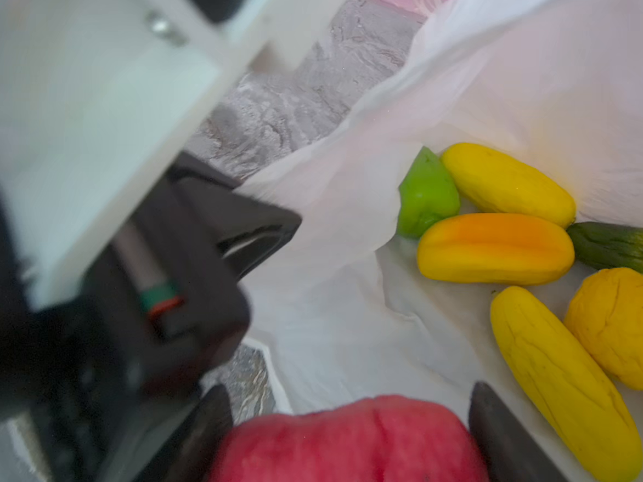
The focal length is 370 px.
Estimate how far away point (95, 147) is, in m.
0.069
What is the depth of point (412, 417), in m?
0.078
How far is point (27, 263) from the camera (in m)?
0.073
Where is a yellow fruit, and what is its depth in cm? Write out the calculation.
Pixel: (560, 376)
Opposite edges: (538, 408), (596, 363)
Apparent size = √((596 − 538)² + (408 − 363)²) = 73 px
Physical size ≈ 4.9 cm
Depth = focal length × physical size ÷ apparent size = 370 × 4.9 ÷ 73 = 24.8 cm
